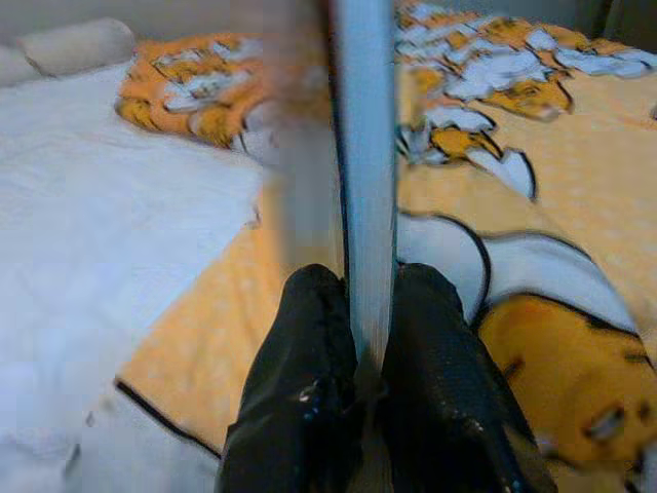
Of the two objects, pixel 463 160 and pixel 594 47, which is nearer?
pixel 463 160

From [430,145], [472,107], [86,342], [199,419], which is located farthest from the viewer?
[472,107]

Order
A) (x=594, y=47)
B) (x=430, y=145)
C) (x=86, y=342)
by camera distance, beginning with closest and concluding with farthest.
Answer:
1. (x=86, y=342)
2. (x=430, y=145)
3. (x=594, y=47)

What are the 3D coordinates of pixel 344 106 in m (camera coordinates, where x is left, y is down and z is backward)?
(-0.003, -0.021, -0.064)

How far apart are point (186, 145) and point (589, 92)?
1.925 ft

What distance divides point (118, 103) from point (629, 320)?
2.824 ft

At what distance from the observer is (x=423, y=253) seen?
0.320m

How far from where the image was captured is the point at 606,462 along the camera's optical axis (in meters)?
0.278

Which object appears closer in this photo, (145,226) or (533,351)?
(533,351)

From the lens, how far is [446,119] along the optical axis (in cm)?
54.7

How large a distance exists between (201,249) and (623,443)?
1.225 feet

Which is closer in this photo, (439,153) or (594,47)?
(439,153)

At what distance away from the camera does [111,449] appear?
0.276 meters

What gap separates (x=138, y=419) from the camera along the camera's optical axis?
28.1 cm

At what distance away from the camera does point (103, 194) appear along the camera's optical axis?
0.545 metres

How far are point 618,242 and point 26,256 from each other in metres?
0.585

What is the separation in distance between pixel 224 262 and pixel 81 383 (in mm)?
139

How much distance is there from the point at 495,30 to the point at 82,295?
36.09 inches

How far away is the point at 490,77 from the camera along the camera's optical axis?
671 mm

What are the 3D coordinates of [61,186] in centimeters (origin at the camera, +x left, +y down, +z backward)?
(37.3, -8.0, -58.0)

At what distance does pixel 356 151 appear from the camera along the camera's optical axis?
0.216 feet

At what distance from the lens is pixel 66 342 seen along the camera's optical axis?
34.8cm

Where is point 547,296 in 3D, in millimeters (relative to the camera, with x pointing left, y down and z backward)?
(-152, 36, -288)
